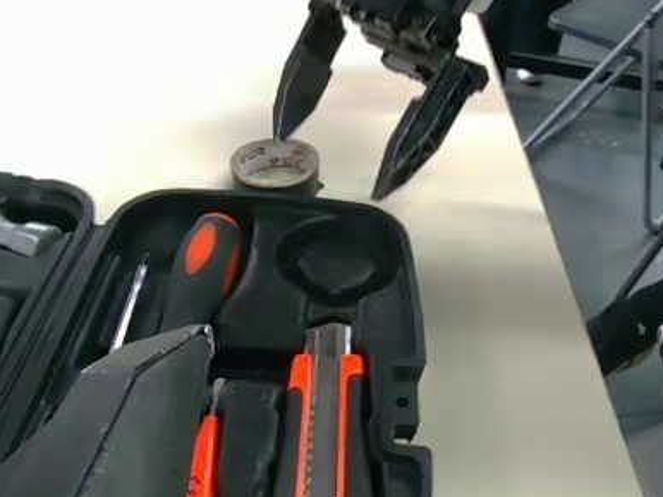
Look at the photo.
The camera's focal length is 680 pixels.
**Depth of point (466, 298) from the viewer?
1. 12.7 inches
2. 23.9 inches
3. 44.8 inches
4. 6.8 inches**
1. 12.7 inches

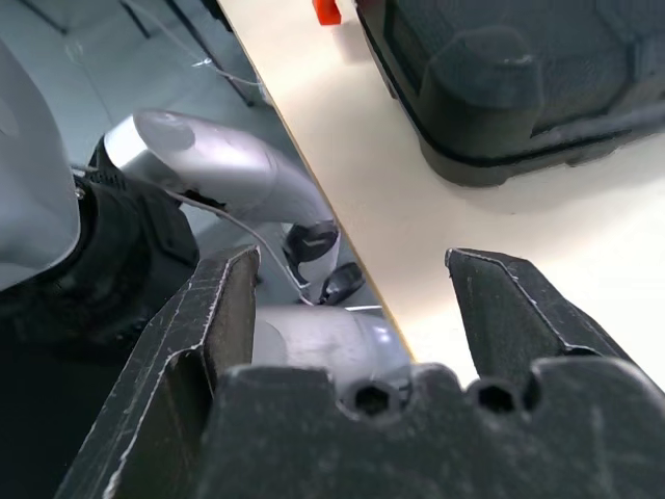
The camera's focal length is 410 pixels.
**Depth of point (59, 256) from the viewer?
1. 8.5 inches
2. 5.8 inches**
1. 8.5 inches

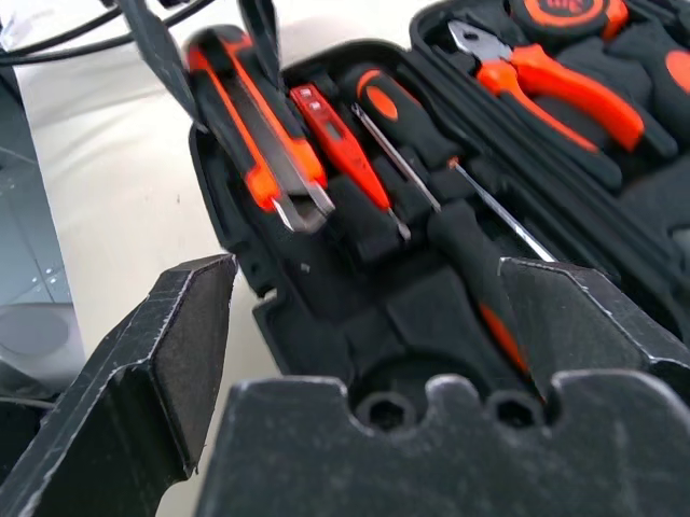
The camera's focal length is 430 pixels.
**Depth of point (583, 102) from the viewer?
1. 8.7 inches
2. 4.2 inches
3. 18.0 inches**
1. 8.7 inches

